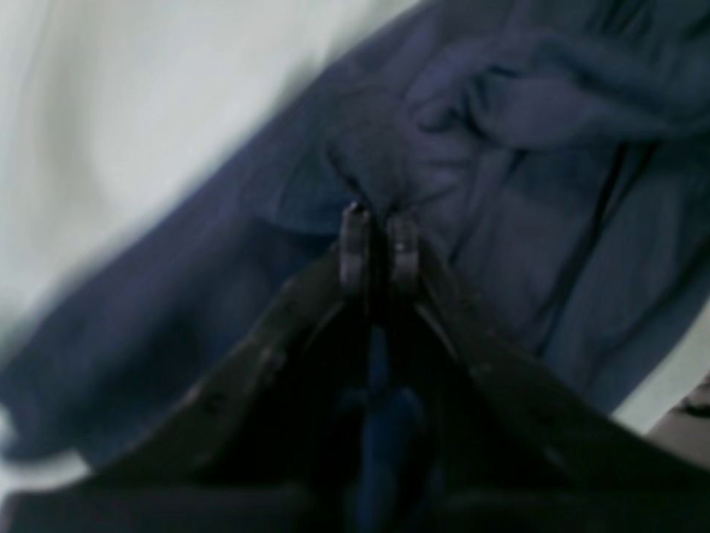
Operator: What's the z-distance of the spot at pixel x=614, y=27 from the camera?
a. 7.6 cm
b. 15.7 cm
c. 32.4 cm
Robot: b
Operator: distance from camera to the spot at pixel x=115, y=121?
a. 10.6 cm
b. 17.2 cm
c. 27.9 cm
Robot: b
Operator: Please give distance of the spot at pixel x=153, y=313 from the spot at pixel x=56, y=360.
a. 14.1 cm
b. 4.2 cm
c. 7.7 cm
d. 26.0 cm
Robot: b
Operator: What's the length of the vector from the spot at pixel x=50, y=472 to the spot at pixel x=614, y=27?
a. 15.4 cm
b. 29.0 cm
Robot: b
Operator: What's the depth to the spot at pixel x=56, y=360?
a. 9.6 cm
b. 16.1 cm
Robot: b
